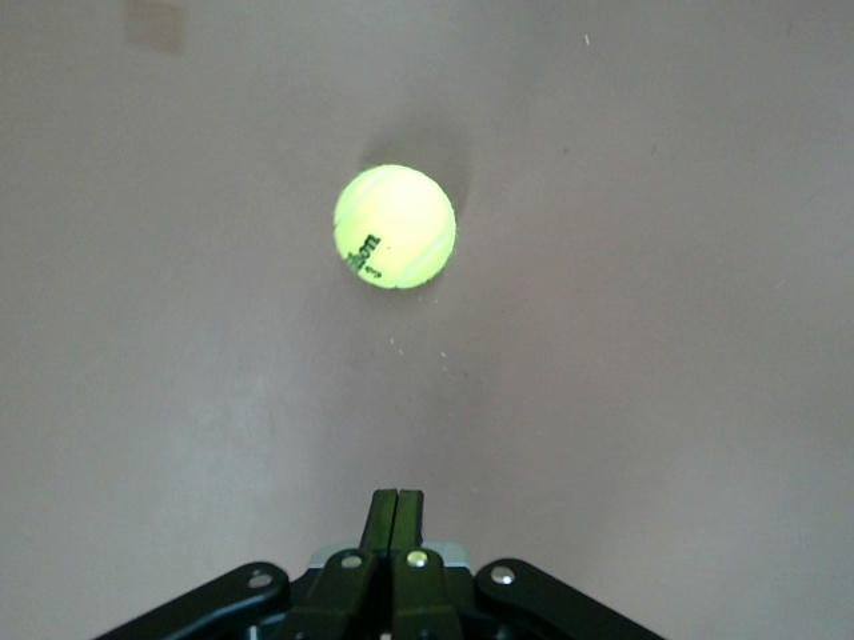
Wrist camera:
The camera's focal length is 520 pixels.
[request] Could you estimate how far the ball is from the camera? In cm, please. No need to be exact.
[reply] 27 centimetres
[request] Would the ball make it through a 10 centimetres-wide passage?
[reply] yes
